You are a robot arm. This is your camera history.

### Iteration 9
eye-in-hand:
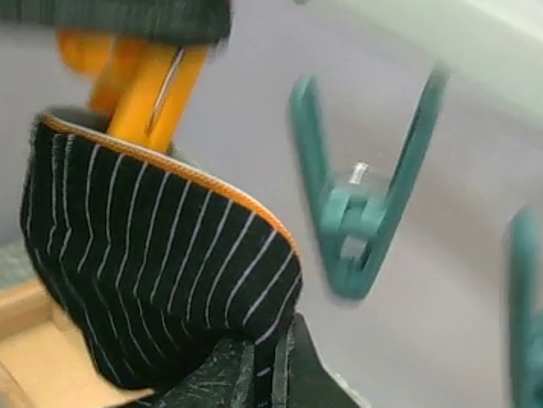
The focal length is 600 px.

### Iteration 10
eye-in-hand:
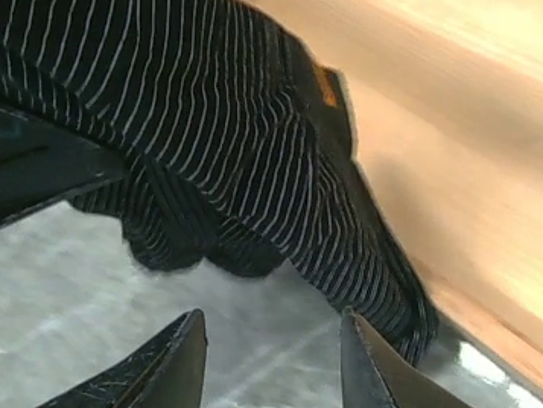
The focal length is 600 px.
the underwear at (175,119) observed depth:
224 millimetres
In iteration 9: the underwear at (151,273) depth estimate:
131 millimetres
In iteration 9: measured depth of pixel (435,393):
589 millimetres
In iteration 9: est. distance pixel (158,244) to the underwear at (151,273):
7 millimetres
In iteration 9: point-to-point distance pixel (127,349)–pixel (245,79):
552 millimetres
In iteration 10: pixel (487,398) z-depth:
333 millimetres
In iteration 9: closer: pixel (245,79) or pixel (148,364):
Pixel (148,364)
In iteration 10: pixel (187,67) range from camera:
223 millimetres
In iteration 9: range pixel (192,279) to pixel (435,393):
527 millimetres
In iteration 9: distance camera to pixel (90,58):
139 millimetres
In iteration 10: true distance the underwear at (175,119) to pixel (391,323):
159 millimetres
